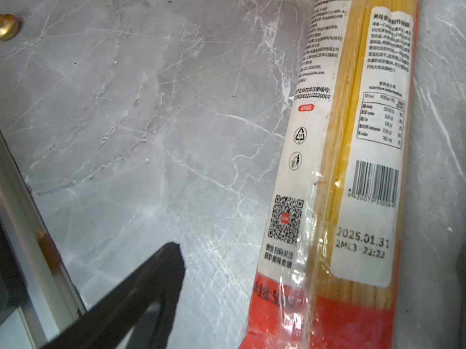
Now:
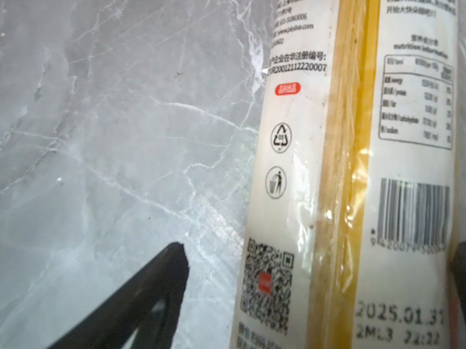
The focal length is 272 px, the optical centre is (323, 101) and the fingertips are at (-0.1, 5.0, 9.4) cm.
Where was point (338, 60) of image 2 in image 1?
[337, 93]
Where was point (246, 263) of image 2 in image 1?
[273, 210]
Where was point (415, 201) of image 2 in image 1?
[375, 174]
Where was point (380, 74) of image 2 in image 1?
[360, 102]
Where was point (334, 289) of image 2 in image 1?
[325, 220]
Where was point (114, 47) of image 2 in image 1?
[191, 76]
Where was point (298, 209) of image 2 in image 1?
[308, 175]
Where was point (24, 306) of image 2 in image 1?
[115, 242]
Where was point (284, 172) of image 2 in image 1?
[301, 155]
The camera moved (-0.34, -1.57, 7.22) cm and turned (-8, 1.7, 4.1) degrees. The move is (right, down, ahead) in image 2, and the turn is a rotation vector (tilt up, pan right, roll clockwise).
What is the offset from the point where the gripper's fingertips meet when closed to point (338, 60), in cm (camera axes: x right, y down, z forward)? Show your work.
Same point in image 1: (337, 93)
Lens distortion: small
Corrected for the turn = (337, 93) rotated by (8, -1.7, -4.1) degrees = (327, 54)
Disparity in x = 327 - 338 = -11 px
Pixels from centre = 327 - 323 = 4 px
Depth = (focal length · move right - pixels from centre · move ahead) / disparity = (272 · (-0.34) - 4 · 7.22) / (-11) = (-92.48 - 28.88) / (-11) = -121.36 / (-11) = 11.0 cm
Right of the camera = (x - centre x) · depth / focal length = (338 - 323) · 11.0 / 272 = 0.6 cm
Down from the camera = (y - centre y) · depth / focal length = (60 - 101) · 11.0 / 272 = -1.7 cm
Offset = (right, down, depth) - fingertips = (0.6, -1.7, 11.0) - (-0.1, 5.0, 9.4) = (0.7, -6.7, 1.6) cm
If I closed now, would that point be between the fingertips? no
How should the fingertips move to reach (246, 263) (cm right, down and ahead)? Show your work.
Same point in image 1: (273, 210)
Lens distortion: small
Corrected for the turn = (273, 210) rotated by (8, -1.7, -4.1) degrees = (273, 172)
Disparity in y = 172 - 263 = -91 px
Pixels from centre = 172 - 101 = 71 px
Depth = (focal length · move down - pixels from centre · move ahead) / disparity = (272 · (-1.57) - 71 · 7.22) / (-91) = (-427.04 - 512.62) / (-91) = -939.66 / (-91) = 10.3 cm
Right of the camera ≈ -2.9 cm
Down from the camera ≈ 5.7 cm
Offset = (right, down, depth) - fingertips = (-2.9, 5.7, 10.3) - (-0.1, 5.0, 9.4) = (-2.8, 0.7, 0.9) cm
If I closed now, would that point be between the fingertips? maybe
